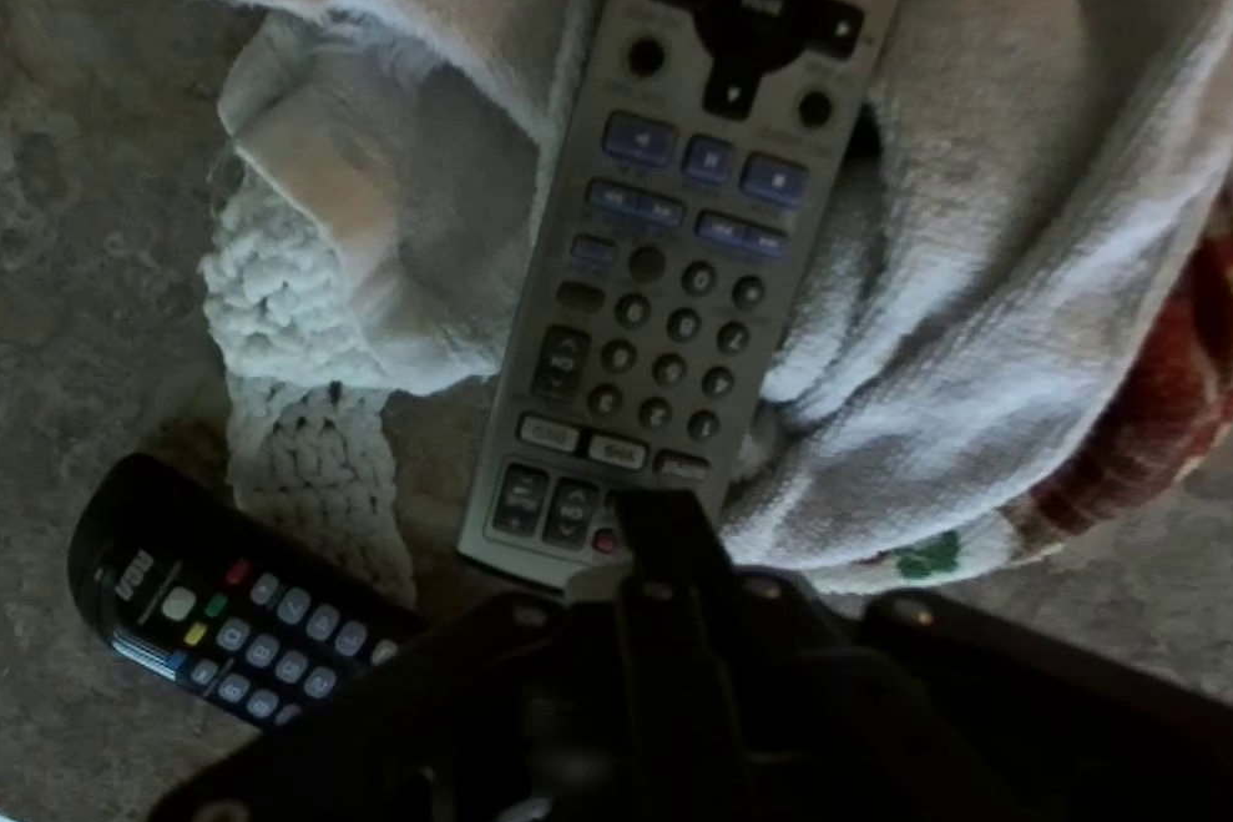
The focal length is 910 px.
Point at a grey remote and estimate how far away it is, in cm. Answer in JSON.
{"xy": [673, 265], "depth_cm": 16.7}
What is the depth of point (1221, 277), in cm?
17.9
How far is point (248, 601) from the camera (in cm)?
22.4
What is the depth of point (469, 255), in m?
0.19
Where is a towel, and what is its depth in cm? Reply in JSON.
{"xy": [991, 291], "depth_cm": 17.4}
